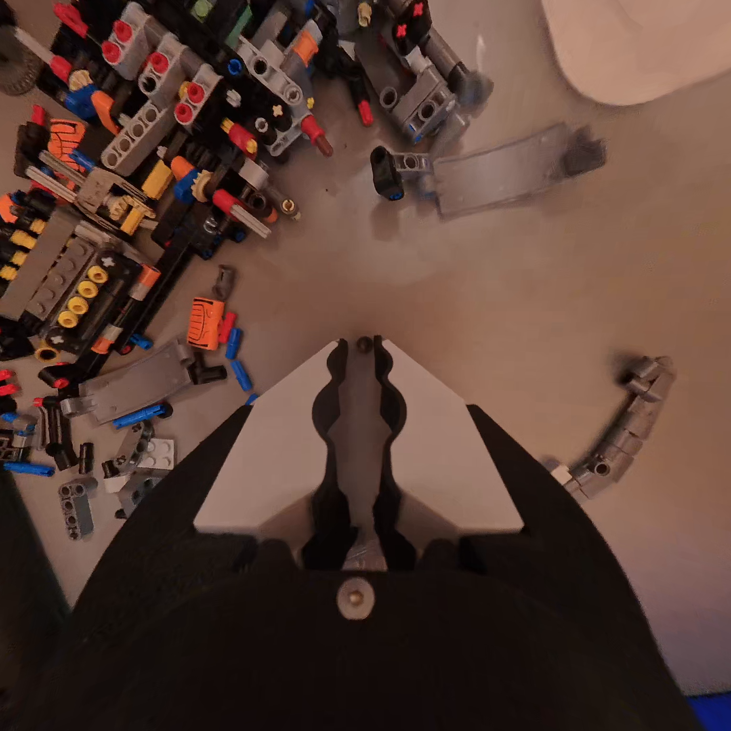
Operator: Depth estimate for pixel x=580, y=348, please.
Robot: 155 millimetres
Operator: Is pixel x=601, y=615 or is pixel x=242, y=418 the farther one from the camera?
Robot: pixel x=242, y=418
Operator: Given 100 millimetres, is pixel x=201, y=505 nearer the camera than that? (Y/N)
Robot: Y
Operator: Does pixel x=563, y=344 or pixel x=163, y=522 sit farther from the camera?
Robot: pixel x=563, y=344
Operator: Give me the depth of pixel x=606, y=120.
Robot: 147 millimetres
